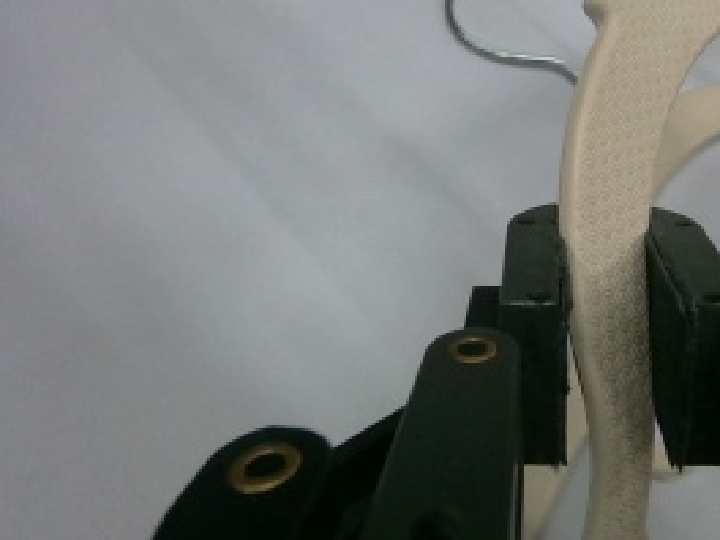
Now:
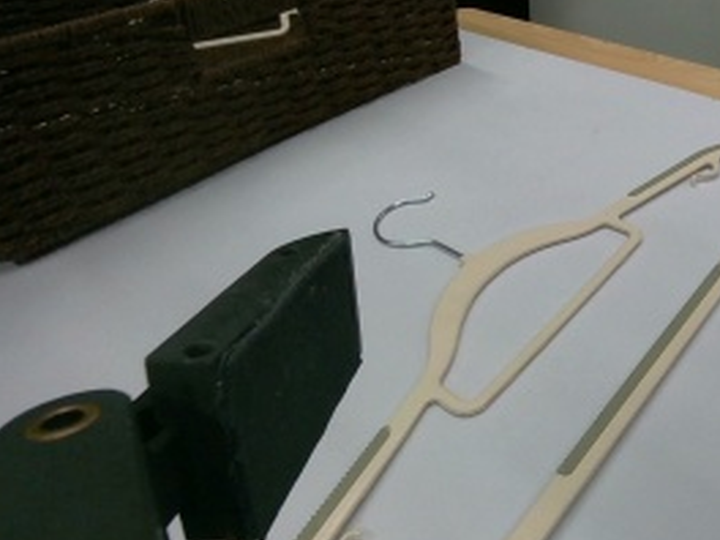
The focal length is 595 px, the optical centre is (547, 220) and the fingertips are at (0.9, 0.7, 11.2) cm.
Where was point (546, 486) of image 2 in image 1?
out of view
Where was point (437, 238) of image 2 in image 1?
[561, 62]
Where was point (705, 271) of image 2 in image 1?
out of view
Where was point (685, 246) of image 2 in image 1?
out of view
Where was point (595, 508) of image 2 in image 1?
out of view
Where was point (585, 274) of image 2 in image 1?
out of view
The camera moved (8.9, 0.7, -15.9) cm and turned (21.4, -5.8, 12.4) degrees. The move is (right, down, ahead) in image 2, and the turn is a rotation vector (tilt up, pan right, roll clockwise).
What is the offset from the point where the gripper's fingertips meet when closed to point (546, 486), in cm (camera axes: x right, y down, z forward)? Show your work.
Same point in image 1: out of view, so can't triangulate
Depth ≈ 23.1 cm
Right of the camera = (x − centre x) × depth / focal length = (546 − 547) × 23.1 / 595 = 0.0 cm
Down from the camera = (y − centre y) × depth / focal length = (486 − 220) × 23.1 / 595 = 10.3 cm
From the fingertips = (right, down, depth) − fingertips = (0.0, 10.3, 23.1) − (0.9, 0.7, 11.2) = (-0.9, 9.6, 11.9) cm
Would closing now pinch that exact spot? no
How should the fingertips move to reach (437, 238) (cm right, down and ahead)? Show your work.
Same point in image 1: (561, 62)
Lens distortion: small
Corrected for the turn = (561, 62) rotated by (-21.4, 5.8, -12.4) degrees = (611, 280)
Shift in x = 611 − 437 = 174 px
Pixels from centre = 611 − 547 = 64 px
Depth = (focal length × move right − pixels from centre × move ahead) / shift = (595 × 8.9 − 64 × (-15.9)) / 174 = (5295.5 − (-1017.6)) / 174 = 6313.1 / 174 = 36.3 cm
Right of the camera = (x − centre x) × depth / focal length = (437 − 547) × 36.3 / 595 = -6.7 cm
Down from the camera = (y − centre y) × depth / focal length = (238 − 220) × 36.3 / 595 = 1.1 cm
From the fingertips = (right, down, depth) − fingertips = (-6.7, 1.1, 36.3) − (0.9, 0.7, 11.2) = (-7.6, 0.4, 25.1) cm
Would closing now pinch that exact spot? no
